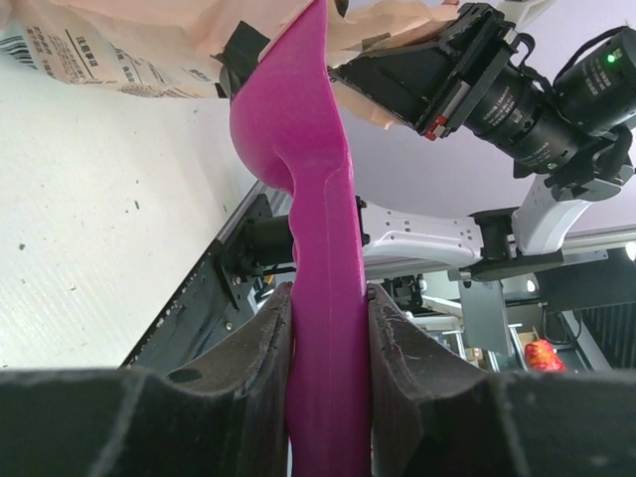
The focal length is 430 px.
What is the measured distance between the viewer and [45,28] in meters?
0.237

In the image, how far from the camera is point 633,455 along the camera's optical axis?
1.15 inches

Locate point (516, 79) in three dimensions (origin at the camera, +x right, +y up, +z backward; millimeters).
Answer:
(152, 122, -320)

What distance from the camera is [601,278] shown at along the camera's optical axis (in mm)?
915

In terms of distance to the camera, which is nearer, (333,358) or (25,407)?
(25,407)

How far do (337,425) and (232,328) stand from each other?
15.70 inches

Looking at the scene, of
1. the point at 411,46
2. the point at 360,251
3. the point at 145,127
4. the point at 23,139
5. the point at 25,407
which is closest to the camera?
the point at 25,407

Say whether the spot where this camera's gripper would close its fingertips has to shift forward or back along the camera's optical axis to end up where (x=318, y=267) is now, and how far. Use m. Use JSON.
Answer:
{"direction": "back", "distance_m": 0.020}

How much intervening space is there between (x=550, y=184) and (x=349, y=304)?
1.283 feet

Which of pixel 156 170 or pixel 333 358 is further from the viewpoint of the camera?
pixel 156 170

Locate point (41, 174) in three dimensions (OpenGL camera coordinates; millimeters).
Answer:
(-177, 41, -279)

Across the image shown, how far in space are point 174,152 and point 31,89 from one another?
16.1 cm

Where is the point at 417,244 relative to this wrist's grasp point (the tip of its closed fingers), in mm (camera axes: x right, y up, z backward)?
(124, 10, -397)

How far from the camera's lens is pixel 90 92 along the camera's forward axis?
334 millimetres

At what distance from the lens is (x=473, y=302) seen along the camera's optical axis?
1.186 m

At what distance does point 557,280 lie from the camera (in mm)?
945

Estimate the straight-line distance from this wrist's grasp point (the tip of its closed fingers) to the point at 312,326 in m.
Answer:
0.032

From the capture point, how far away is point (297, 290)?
0.127 metres

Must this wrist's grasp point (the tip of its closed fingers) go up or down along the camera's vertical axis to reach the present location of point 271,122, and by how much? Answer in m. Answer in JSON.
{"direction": "up", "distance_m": 0.062}

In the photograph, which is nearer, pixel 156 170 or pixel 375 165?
pixel 156 170

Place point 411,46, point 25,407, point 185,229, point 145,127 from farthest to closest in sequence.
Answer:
point 185,229, point 145,127, point 411,46, point 25,407

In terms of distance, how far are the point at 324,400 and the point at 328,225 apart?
54 mm

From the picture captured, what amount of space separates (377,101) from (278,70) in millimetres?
187

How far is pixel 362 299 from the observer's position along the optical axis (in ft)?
0.406

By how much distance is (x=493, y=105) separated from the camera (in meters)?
0.324

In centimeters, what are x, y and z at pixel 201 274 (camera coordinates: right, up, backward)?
(-12.1, -3.8, -44.9)

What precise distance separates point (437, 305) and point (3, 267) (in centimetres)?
138.6
